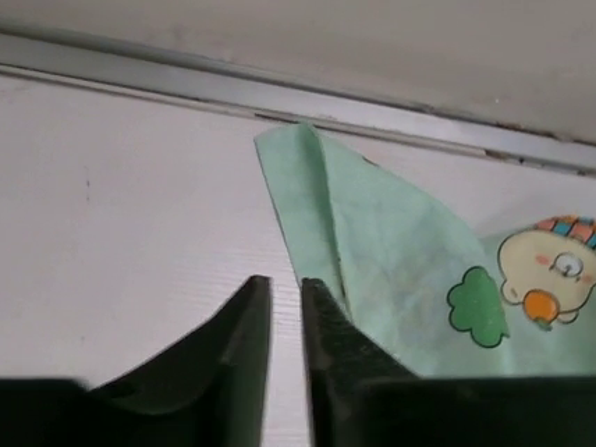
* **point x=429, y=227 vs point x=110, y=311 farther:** Point x=429, y=227.
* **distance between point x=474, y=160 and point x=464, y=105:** 0.05 m.
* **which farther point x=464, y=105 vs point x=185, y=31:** Point x=464, y=105.
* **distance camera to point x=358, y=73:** 0.39 m.
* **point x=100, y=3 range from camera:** 0.33 m.
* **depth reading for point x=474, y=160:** 0.42 m.
